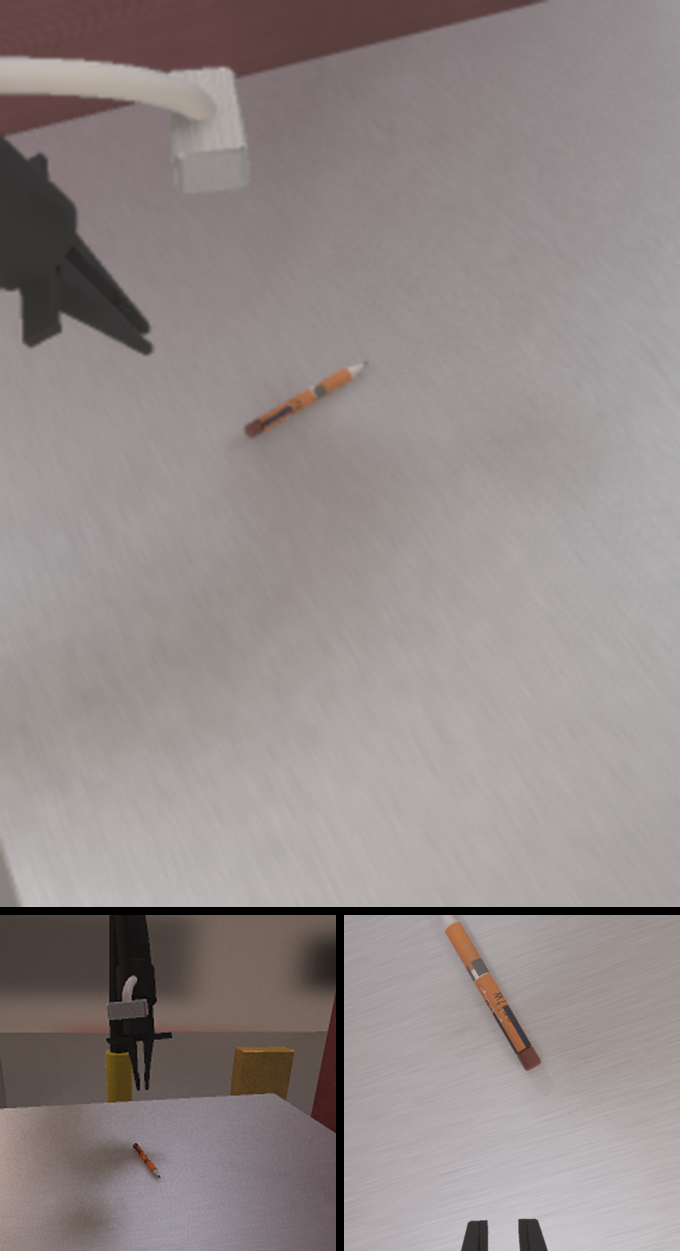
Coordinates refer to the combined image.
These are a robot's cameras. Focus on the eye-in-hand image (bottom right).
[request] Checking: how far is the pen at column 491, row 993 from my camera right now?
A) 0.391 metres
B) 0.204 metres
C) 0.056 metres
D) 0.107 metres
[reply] B) 0.204 metres
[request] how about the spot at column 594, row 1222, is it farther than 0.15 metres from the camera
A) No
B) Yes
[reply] B) Yes
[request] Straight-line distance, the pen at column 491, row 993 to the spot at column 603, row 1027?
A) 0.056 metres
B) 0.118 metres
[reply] A) 0.056 metres
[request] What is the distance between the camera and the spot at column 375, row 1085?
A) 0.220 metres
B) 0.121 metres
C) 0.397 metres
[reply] A) 0.220 metres
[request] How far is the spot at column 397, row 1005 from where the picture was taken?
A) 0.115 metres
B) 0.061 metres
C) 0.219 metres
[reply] C) 0.219 metres
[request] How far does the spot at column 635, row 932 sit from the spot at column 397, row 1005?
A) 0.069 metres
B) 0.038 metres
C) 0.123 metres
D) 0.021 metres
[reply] C) 0.123 metres
